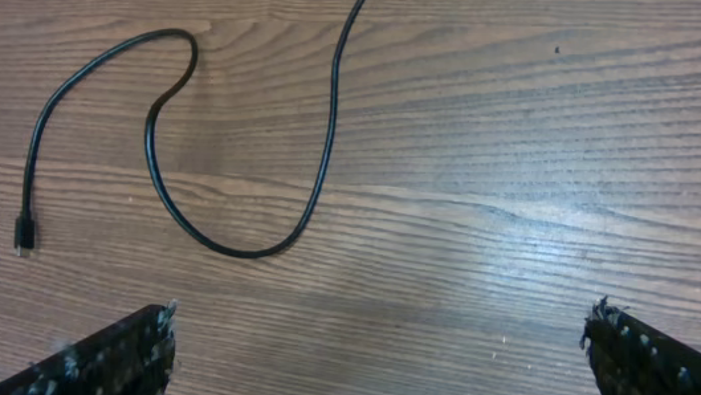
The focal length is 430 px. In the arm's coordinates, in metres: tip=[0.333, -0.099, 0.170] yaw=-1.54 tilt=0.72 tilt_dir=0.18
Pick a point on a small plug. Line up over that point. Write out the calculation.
Small plug: pixel (21, 236)
Going straight down, the gripper lands at: (418, 304)
Offset right in the image ≈ -0.281 m
Offset up in the image ≈ 0.041 m
Image right, in the arm's axes = (cos(yaw), sin(yaw)) = (cos(-1.54), sin(-1.54)) = (0.031, -1.000)
Image up, in the arm's axes = (-sin(yaw), cos(yaw)) = (1.000, 0.031)
Move = offset right × image right + offset up × image up = -0.281 × (0.031, -1.000) + 0.041 × (1.000, 0.031) = (0.032, 0.282) m
Target = tip + move = (0.333, -0.099) + (0.032, 0.282) = (0.365, 0.183) m
Length of the move = √(0.032² + 0.282²) = 0.284 m
Lined up before the move (within 0.02 m)? 0.284 ≥ 0.02, so no
